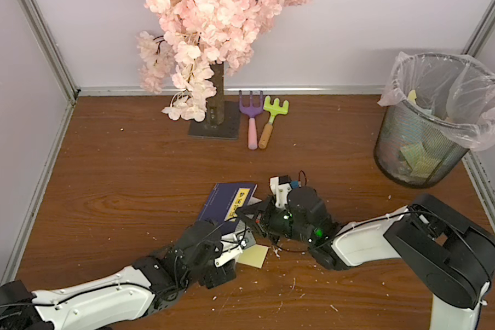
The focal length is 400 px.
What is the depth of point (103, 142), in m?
1.139
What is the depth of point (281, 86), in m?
1.290
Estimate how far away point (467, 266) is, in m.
0.491
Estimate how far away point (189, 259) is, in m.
0.650
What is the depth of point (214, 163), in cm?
108.1
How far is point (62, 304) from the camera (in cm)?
48.7
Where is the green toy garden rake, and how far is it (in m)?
(273, 110), 1.187 m
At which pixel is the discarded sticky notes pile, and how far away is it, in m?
(422, 165), 0.917 m
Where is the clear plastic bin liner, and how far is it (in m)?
(460, 97), 0.949 m
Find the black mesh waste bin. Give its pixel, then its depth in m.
(412, 148), 0.941 m
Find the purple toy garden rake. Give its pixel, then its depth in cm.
(251, 110), 118.7 cm
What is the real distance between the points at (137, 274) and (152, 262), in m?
0.047
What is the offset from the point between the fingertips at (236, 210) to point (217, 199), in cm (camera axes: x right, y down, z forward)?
-4.7, -1.1, 7.5
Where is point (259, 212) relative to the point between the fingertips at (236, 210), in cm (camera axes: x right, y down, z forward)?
4.6, -1.5, -9.0
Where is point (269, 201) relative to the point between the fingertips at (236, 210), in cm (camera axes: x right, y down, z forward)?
6.8, -3.4, -7.5
